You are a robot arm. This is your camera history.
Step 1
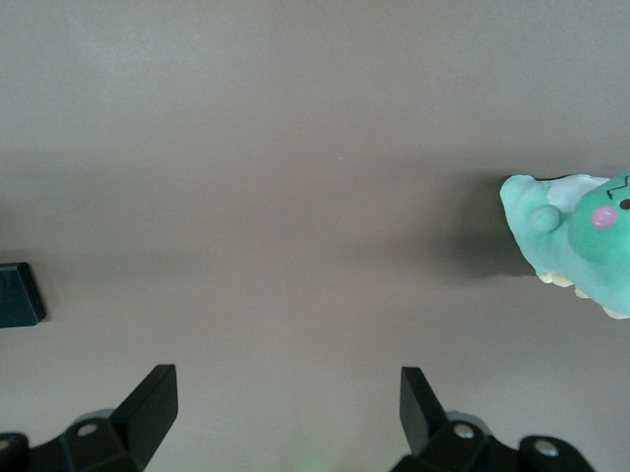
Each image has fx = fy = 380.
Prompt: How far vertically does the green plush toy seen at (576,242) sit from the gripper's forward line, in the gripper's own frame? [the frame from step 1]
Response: 3.7 cm up

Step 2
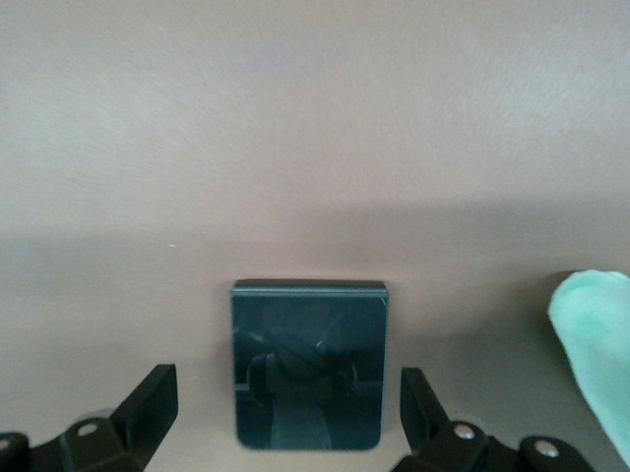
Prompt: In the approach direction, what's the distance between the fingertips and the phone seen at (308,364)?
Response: 1.6 cm

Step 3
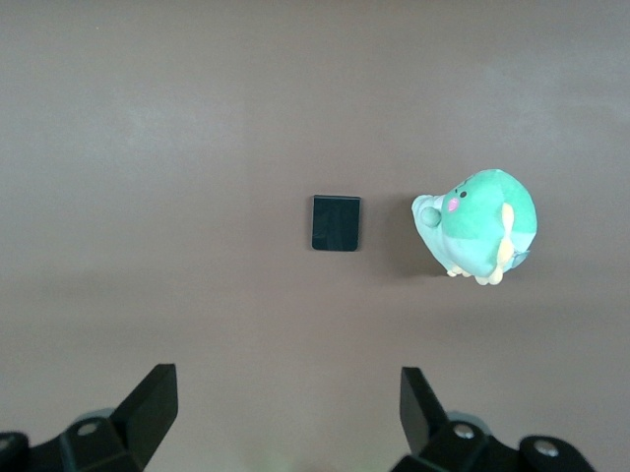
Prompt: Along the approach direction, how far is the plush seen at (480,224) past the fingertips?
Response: 25.8 cm

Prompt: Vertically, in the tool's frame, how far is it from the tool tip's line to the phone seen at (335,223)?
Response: 3.3 cm up

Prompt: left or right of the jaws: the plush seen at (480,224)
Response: Right

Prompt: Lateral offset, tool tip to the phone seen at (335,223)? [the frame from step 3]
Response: 4.2 cm to the right

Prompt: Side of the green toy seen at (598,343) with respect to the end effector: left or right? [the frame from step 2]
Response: Right

